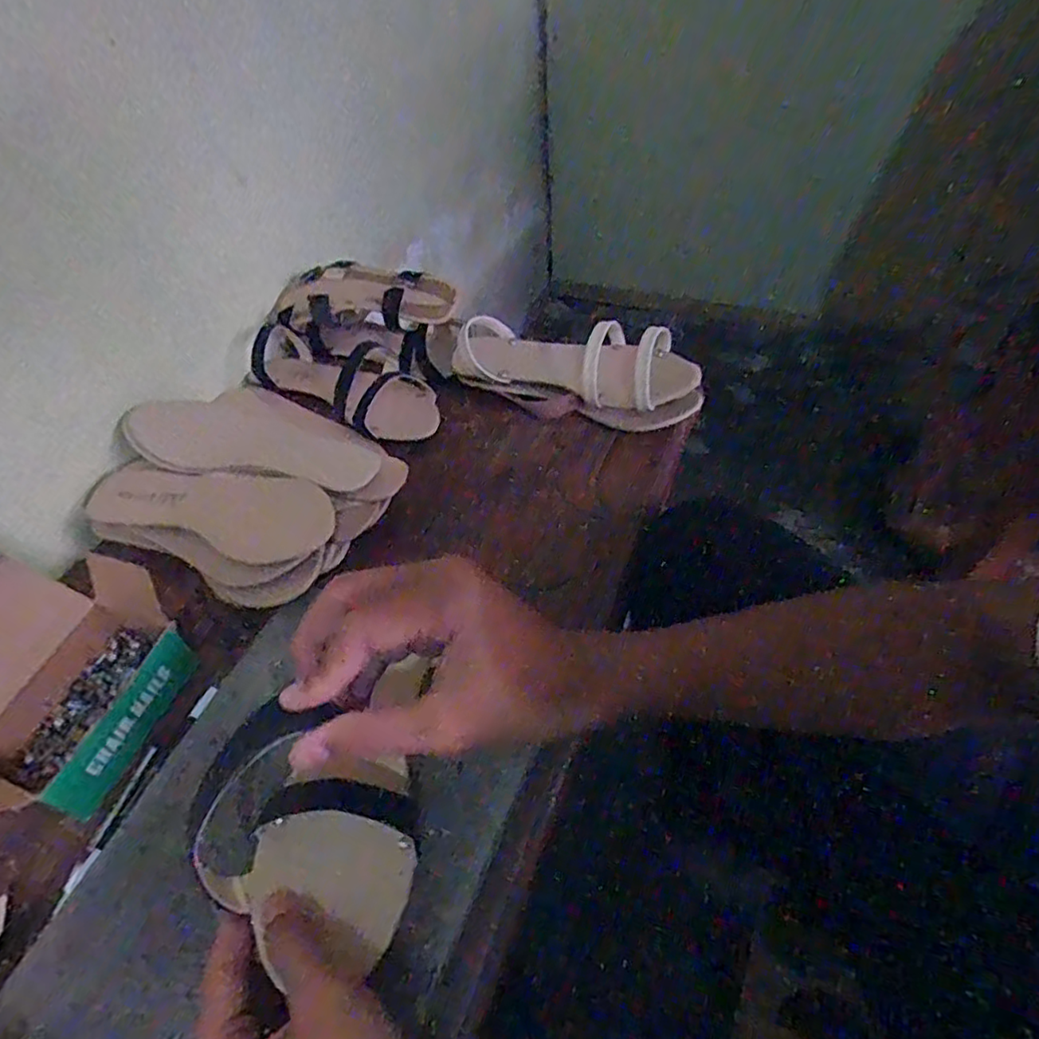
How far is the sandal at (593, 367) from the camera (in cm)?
57.1
